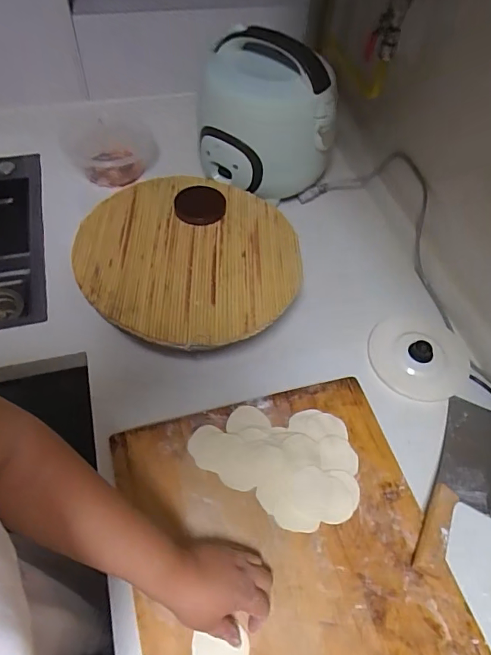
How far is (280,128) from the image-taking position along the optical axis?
81.7 cm

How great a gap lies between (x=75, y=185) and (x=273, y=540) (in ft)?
2.51

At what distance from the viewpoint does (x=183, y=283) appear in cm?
67.2

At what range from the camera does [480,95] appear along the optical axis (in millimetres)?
824

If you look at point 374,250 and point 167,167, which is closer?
point 374,250

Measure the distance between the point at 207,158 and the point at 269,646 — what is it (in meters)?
0.74

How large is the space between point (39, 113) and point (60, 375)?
50.2 cm

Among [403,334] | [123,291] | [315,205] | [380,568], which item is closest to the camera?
[380,568]

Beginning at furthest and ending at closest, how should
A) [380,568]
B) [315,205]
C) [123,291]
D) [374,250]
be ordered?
[315,205] → [374,250] → [123,291] → [380,568]

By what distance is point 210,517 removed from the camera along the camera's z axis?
0.57 metres

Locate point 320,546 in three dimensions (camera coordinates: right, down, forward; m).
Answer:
(0.088, 0.257, 0.550)

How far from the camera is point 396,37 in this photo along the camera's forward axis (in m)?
0.70

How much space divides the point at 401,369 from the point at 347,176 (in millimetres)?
422

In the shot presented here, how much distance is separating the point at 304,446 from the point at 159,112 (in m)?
0.75

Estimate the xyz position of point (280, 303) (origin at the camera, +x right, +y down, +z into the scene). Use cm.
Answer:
(4.9, -3.3, 65.1)

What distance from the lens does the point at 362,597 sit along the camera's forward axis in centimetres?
52.2

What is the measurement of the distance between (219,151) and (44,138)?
0.36 meters

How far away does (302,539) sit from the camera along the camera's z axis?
55.3cm

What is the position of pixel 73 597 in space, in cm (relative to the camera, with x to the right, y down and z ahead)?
(-19.8, 31.0, 53.9)

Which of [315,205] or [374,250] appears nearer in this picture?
[374,250]

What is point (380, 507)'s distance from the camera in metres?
0.58

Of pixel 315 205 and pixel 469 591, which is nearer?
pixel 469 591

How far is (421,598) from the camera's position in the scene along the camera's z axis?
1.724 ft
